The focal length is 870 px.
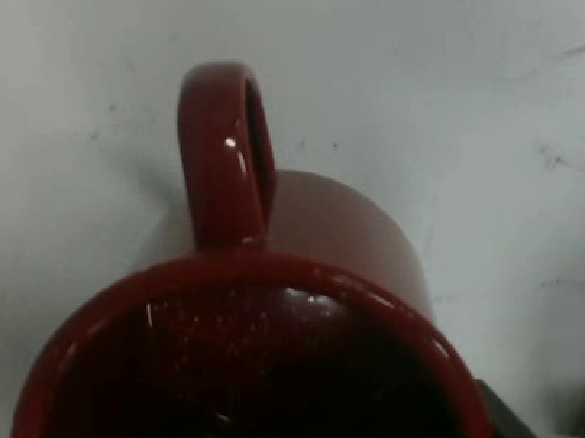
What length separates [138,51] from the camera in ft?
1.065

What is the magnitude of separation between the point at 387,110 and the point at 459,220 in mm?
47

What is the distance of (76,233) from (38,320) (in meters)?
0.039

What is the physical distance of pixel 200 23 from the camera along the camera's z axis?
31.9 cm

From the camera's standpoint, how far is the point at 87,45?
32.7cm

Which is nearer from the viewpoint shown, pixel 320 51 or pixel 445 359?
pixel 445 359

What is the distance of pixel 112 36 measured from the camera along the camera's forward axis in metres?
0.325

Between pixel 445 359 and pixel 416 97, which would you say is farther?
pixel 416 97

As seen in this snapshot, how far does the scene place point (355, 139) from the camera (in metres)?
0.316

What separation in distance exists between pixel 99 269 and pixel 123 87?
0.230ft

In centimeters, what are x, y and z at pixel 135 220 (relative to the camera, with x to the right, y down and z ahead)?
(-5.9, 0.1, 33.3)

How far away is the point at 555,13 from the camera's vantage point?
0.299 meters

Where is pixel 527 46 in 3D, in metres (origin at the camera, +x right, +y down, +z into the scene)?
(0.080, -0.059, 0.302)

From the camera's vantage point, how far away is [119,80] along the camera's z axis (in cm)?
32.7

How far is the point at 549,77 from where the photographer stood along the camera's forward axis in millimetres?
302

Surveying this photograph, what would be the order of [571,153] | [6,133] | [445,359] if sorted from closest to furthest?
[445,359]
[571,153]
[6,133]

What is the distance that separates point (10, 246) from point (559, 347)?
0.211 meters
